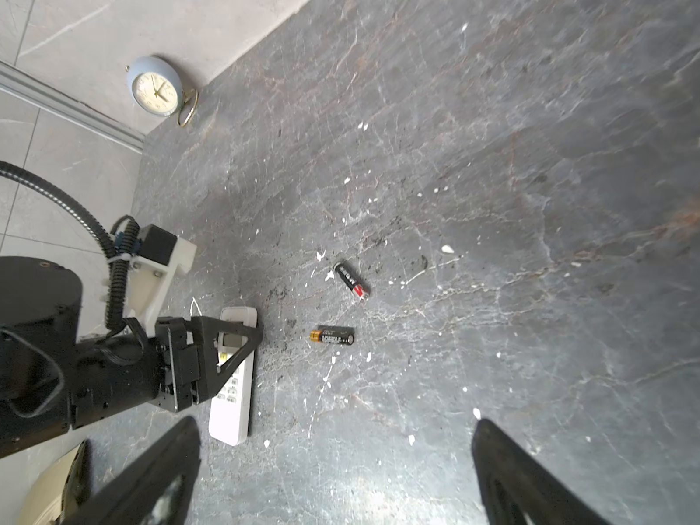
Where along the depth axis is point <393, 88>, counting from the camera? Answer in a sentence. Measured from the camera, point <393, 88> is 28.2 centimeters away.
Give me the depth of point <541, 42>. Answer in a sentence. Relative to the camera, point <541, 42> sits at a depth of 21.4 centimeters.
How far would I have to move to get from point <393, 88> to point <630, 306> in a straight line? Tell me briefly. Straight-line distance, point <393, 88> to point <630, 306>: 24.0 centimeters.
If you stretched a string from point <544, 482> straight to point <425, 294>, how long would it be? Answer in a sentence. From point <544, 482> to point <425, 294> it is 16.3 centimeters.
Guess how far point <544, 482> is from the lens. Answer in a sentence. Point <544, 482> appears at a camera distance of 6.7 centimeters.
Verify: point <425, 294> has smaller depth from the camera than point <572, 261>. No
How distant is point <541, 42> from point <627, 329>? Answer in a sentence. Point <627, 329> and point <541, 42> are 18.6 centimeters apart.
